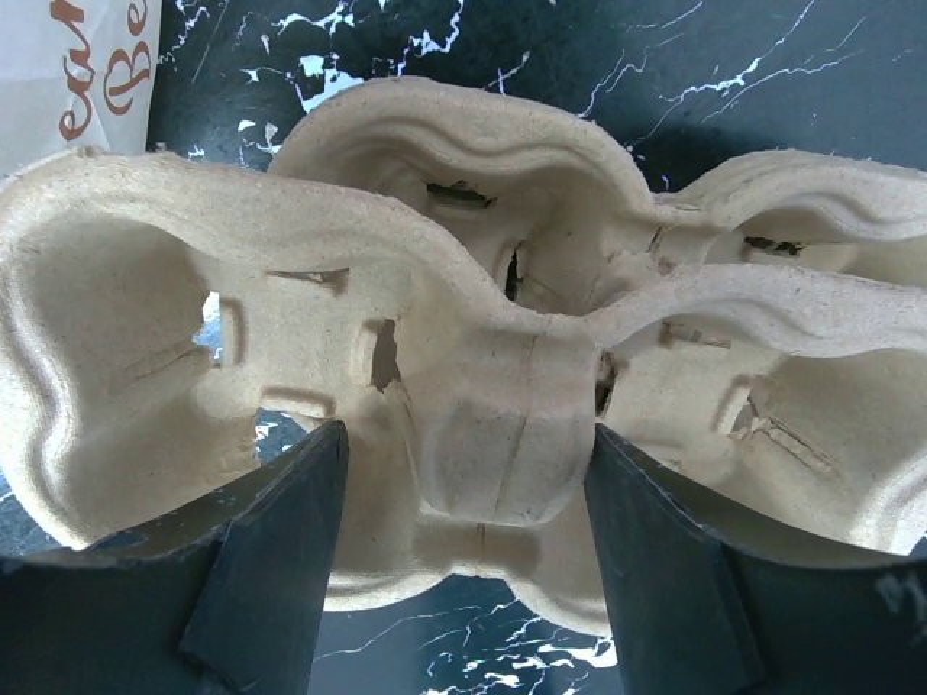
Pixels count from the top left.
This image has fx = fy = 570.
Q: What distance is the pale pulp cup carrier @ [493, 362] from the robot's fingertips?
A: I estimate 40 millimetres.
